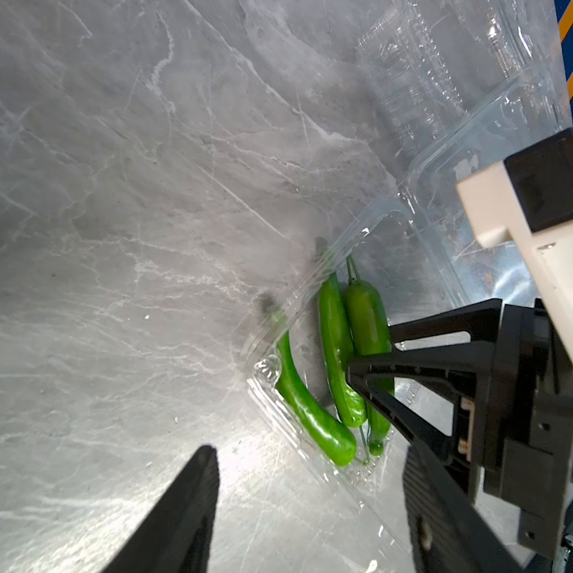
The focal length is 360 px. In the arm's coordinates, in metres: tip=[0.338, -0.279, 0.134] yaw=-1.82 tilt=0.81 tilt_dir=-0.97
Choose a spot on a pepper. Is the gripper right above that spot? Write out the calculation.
Pepper: at (338, 348)
Spot straight below the gripper: (189, 383)
Gap right in the image: about 0.085 m
Gap up in the image: about 0.013 m
Image right, in the arm's axes = (cos(yaw), sin(yaw)) = (cos(-1.82), sin(-1.82)) = (-0.247, -0.969)
Image up, in the arm's axes = (-sin(yaw), cos(yaw)) = (0.969, -0.247)
Move = gap right * image right + gap up * image up = 0.085 * (-0.247, -0.969) + 0.013 * (0.969, -0.247) = (-0.008, -0.086) m
Target = tip + move = (0.338, -0.279) + (-0.008, -0.086) = (0.330, -0.365) m
Distance to move = sqrt((-0.008)^2 + (-0.086)^2) = 0.086 m
Lined up (within 0.02 m)? 0.086 >= 0.02, so no
